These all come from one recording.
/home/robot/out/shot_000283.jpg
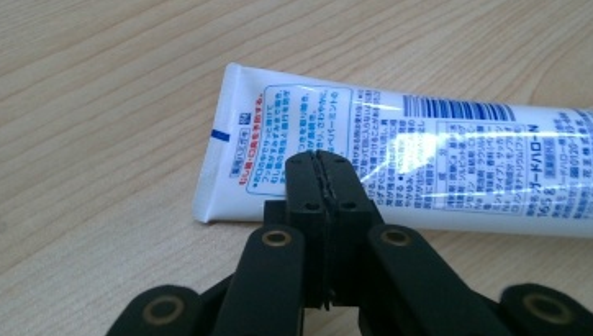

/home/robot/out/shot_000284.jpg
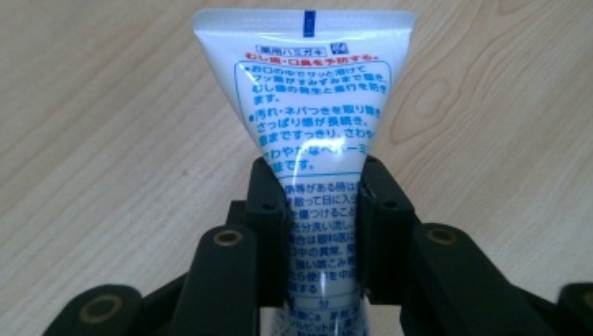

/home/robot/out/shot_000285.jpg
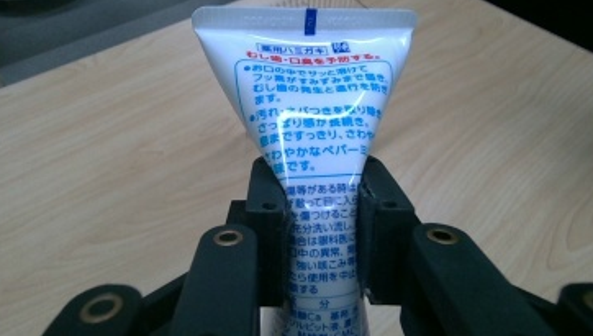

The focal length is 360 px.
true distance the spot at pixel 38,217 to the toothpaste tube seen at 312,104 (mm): 296
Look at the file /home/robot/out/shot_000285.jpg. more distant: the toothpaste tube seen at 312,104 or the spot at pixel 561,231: spot at pixel 561,231
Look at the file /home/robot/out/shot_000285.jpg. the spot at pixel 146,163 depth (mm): 320
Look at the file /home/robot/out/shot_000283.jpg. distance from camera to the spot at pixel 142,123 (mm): 135
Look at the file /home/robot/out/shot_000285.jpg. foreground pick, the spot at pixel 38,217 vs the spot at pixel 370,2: spot at pixel 38,217
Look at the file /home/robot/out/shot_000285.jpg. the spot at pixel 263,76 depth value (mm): 95
